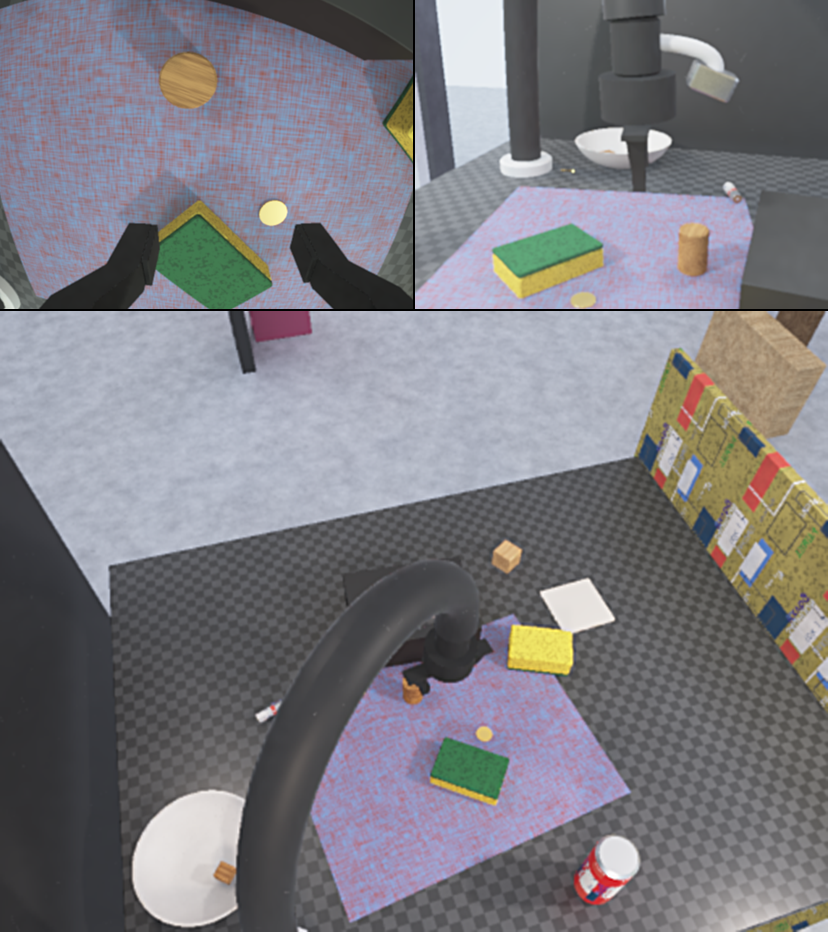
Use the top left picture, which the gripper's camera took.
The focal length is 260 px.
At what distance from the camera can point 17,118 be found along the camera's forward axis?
0.648 feet

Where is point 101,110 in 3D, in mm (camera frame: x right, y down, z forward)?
(-84, -36, 196)

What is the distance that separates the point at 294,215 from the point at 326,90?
4.36 inches

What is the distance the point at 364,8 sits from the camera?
10.3cm

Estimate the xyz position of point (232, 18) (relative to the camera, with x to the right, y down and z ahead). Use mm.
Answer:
(20, -100, 174)

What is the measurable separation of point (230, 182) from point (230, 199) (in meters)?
0.017

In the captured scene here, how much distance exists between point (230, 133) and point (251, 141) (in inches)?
0.69

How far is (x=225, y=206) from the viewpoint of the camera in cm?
21.8

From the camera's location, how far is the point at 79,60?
184 millimetres

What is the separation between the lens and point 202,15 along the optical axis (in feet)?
0.568

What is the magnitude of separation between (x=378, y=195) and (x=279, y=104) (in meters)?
0.136

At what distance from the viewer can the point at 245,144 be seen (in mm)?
202

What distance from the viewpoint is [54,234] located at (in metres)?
0.234

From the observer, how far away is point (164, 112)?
0.196 m

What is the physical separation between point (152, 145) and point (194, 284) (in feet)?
0.411

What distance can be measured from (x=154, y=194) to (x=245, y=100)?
0.108 metres

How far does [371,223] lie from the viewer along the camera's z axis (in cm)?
22.2

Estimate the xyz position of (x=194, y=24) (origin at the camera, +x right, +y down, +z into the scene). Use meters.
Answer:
(-0.009, -0.095, 0.176)
